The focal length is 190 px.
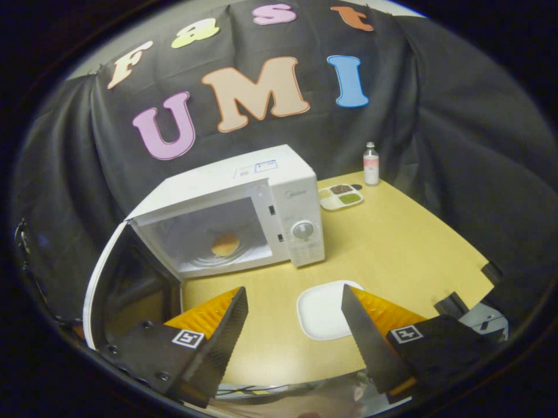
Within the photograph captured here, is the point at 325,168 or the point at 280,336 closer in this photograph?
the point at 280,336

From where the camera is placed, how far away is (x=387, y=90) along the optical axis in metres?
0.56

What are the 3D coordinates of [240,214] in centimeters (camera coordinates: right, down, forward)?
(-12.8, 2.1, 61.3)

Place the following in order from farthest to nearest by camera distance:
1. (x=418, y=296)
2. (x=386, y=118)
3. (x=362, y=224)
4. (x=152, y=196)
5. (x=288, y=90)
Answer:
(x=386, y=118) > (x=288, y=90) > (x=362, y=224) > (x=152, y=196) > (x=418, y=296)

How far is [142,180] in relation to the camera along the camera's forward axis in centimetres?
68.2

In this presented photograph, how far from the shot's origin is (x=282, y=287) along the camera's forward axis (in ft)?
1.30

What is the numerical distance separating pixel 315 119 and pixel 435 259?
683 mm

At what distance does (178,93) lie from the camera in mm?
506

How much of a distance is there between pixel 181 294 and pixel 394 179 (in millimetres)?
1101

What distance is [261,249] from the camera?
0.47 m

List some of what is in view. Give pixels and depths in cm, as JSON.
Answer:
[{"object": "white plate", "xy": [325, 310], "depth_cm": 31.4}, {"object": "microwave", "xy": [244, 191], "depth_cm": 34.3}, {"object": "bun", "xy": [225, 243], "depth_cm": 49.7}]

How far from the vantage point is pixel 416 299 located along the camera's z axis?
26.1 cm

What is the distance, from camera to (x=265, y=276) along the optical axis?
1.433 feet

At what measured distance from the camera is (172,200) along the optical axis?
0.36 meters

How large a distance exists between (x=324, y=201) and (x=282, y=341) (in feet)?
1.72

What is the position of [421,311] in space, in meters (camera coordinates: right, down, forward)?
(0.281, 0.233, 0.232)

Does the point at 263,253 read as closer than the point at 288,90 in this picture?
Yes

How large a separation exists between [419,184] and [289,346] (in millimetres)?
1042
